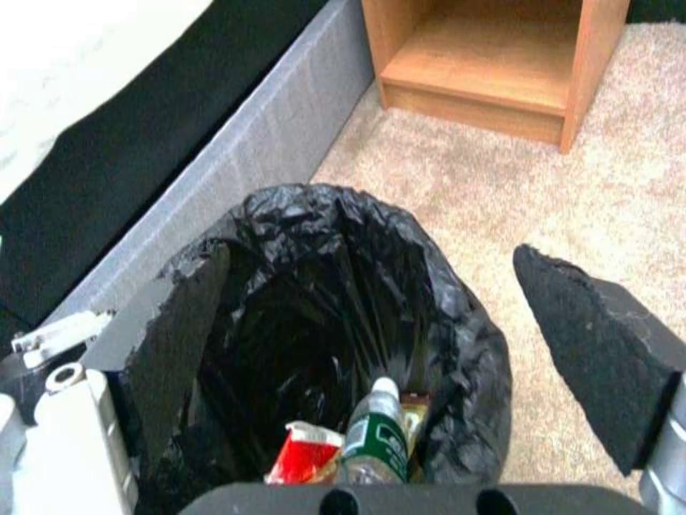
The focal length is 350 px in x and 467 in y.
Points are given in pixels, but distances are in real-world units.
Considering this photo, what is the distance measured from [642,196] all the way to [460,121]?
30.9 cm

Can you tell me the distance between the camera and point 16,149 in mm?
377

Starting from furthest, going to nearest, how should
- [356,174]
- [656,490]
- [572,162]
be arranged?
1. [356,174]
2. [572,162]
3. [656,490]

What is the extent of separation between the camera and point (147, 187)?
1.780 ft

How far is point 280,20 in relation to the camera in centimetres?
64.4

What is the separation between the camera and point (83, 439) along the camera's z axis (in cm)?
6.1

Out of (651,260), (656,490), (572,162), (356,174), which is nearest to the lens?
(656,490)

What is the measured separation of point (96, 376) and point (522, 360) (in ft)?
1.573

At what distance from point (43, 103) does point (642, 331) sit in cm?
51.9

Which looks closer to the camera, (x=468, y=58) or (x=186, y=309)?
(x=186, y=309)

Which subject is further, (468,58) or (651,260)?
(468,58)

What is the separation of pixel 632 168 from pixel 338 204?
0.520 m

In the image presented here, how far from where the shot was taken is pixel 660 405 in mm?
72

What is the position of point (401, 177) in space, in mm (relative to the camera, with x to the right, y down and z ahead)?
(112, -119, 675)

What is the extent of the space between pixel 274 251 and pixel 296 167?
431 millimetres

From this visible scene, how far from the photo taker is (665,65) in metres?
0.608

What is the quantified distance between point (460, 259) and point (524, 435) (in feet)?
0.701

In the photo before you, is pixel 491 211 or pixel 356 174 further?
pixel 356 174

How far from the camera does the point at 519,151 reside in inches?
24.27

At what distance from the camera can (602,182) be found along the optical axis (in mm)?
537

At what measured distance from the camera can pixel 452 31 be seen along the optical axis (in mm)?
746

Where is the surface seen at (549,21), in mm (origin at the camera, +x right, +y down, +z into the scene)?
(392, -341, 659)

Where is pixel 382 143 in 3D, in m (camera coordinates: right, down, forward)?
(0.082, -0.184, 0.742)
